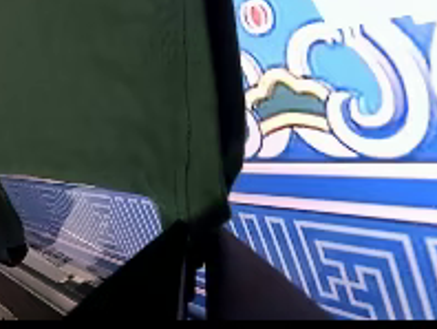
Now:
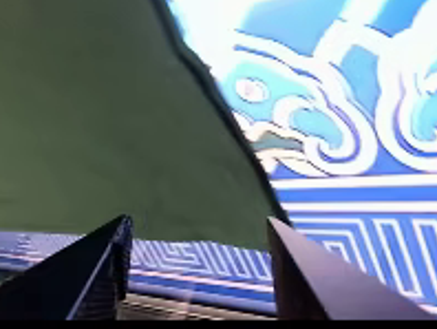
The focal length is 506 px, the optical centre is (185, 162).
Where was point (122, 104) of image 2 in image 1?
[166, 17]
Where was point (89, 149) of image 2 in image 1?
[125, 92]
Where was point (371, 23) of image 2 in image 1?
out of view
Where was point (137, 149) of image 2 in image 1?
[183, 92]
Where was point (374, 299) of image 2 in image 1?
on the gripper
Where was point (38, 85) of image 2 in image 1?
out of view
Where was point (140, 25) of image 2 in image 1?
out of view
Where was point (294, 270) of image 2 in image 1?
on the gripper
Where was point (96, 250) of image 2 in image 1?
on the gripper
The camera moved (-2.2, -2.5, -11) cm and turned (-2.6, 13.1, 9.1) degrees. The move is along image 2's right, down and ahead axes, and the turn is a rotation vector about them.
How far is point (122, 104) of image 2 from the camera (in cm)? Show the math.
Same point in image 1: (166, 17)
Lens distortion: small
With the camera's turn undone = (166, 17) rotated by (2.6, -13.1, -9.1) degrees = (20, 0)
Parallax in y = 0 - 104 = -104 px
Pixels from centre = 0 - 162 = -162 px
Depth = (focal length * move down - pixels from centre * move ahead) / parallax = (506 * (-2.5) - (-162) * (-11)) / (-104) = (-1265 - 1782) / (-104) = -3047 / (-104) = 29.3 cm
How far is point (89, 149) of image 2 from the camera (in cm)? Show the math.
Same point in image 1: (125, 92)
Lens distortion: small
With the camera's turn undone = (125, 92) rotated by (2.6, -13.1, -9.1) degrees = (-11, 84)
Parallax in x = -11 - 89 = -100 px
Pixels from centre = -11 - 185 = -196 px
Depth = (focal length * move right - pixels from centre * move ahead) / parallax = (506 * (-2.2) - (-196) * (-11)) / (-100) = (-1113.2 - 2156) / (-100) = -3269.2 / (-100) = 32.7 cm
